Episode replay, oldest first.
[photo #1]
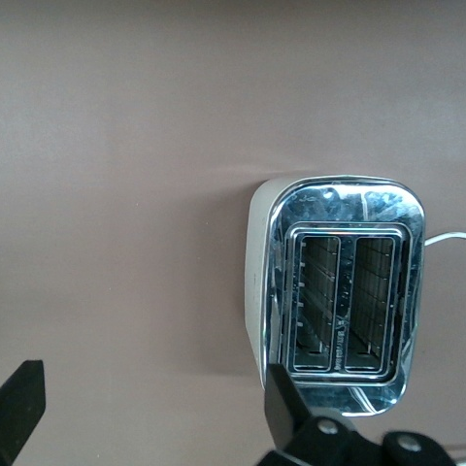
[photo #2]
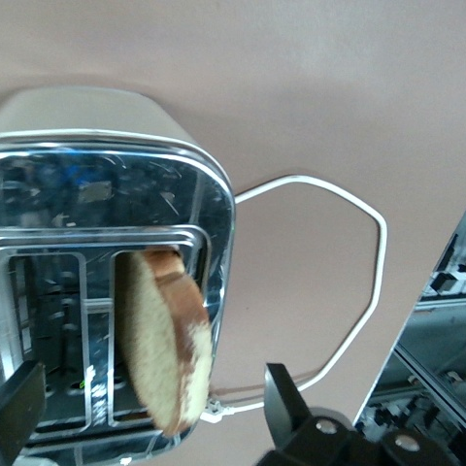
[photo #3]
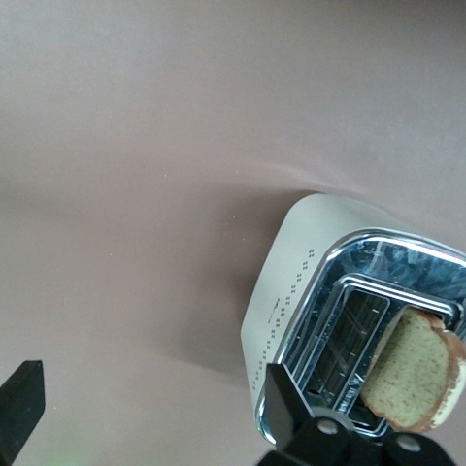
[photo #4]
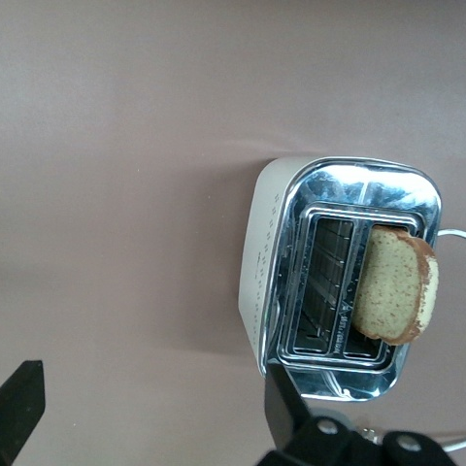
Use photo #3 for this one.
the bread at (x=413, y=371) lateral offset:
right 21.5 cm
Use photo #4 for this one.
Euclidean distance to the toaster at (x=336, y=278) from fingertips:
26.8 cm
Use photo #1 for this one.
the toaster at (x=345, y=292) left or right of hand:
right
